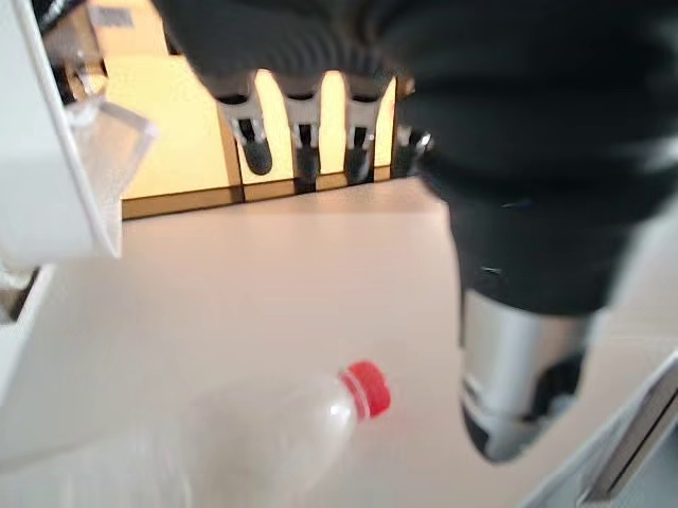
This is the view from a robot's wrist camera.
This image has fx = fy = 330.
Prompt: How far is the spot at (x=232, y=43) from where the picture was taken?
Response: roughly 7.4 cm

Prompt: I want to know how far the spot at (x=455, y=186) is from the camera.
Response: roughly 6.2 cm

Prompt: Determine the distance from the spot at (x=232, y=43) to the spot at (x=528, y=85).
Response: roughly 6.2 cm

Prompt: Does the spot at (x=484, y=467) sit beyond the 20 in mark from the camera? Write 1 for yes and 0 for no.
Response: 0

